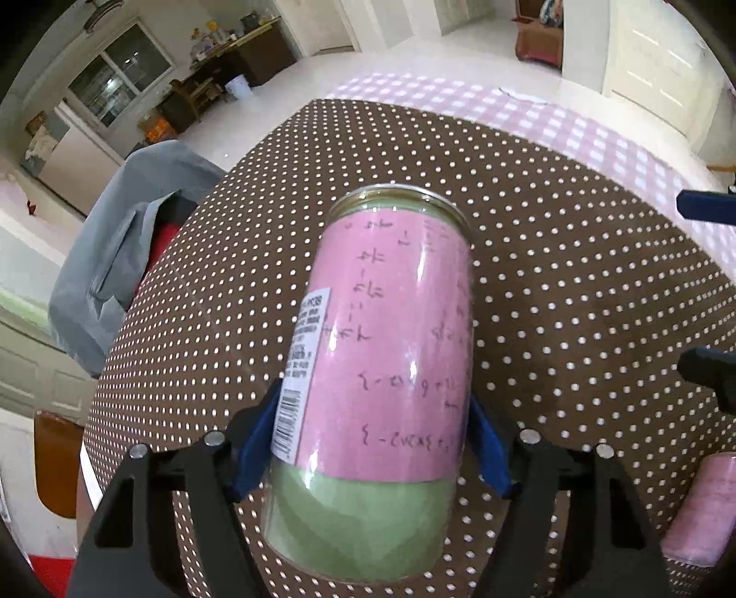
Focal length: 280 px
Operator: Give the 3D distance separating the brown dotted tablecloth near x=574, y=299 and the spot near x=391, y=368. I need it in cm.
Robot: around 12.5 cm
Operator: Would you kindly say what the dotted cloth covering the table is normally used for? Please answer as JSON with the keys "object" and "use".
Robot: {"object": "tablecloth", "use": "covering and protecting a table"}
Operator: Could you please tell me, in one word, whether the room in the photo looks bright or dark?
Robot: Bright
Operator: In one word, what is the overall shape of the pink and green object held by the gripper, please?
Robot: Cylindrical
Operator: Looking at this photo, is the spot at pixel x=522, y=443 or the spot at pixel x=303, y=144 farther from where the picture was taken?
Robot: the spot at pixel x=303, y=144
Operator: the brown dotted tablecloth near x=574, y=299 or the spot at pixel x=431, y=411 nearer to camera
Robot: the spot at pixel x=431, y=411
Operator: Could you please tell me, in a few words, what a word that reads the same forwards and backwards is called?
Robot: It's called a palindrome.
Operator: Say the depth of the spot near x=391, y=368. I need it in cm.
Robot: around 7.5 cm
